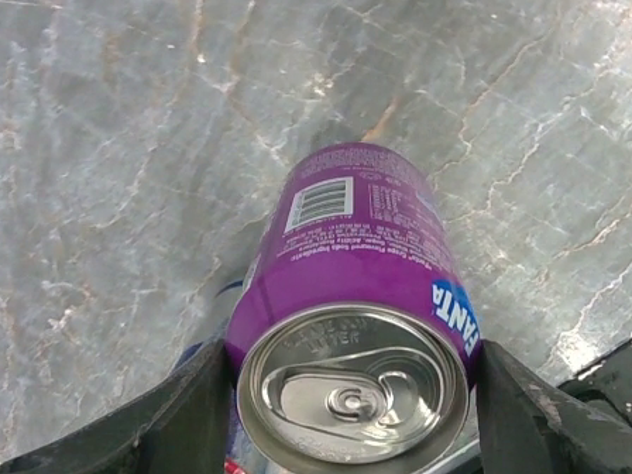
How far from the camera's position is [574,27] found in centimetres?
23.1

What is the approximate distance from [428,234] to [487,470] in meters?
0.06

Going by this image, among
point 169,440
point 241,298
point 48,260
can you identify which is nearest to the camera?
point 169,440

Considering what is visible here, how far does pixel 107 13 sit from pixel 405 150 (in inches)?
5.72

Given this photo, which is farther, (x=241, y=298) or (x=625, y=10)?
(x=625, y=10)

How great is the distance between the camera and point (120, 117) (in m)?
0.28

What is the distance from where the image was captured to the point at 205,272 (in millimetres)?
303

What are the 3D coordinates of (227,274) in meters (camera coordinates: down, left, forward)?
(0.020, 0.047, 0.301)

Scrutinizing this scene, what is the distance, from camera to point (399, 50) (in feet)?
0.80

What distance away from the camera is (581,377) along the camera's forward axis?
0.30 metres

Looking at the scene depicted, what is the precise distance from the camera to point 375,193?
0.518 feet

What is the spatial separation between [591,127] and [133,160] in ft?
0.72

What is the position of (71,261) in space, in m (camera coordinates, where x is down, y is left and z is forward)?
(0.014, 0.133, 0.311)

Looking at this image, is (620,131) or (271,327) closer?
(271,327)

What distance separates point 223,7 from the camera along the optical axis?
24.9 cm

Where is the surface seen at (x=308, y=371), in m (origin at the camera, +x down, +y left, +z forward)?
(0.031, 0.002, 0.125)

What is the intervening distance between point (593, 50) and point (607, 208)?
0.246 ft

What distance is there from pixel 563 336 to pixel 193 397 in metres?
0.24

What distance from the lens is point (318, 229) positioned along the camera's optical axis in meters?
0.14

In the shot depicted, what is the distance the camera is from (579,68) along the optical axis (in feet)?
0.78

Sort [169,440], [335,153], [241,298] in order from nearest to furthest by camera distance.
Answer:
[169,440], [241,298], [335,153]

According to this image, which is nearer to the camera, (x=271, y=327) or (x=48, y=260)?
(x=271, y=327)
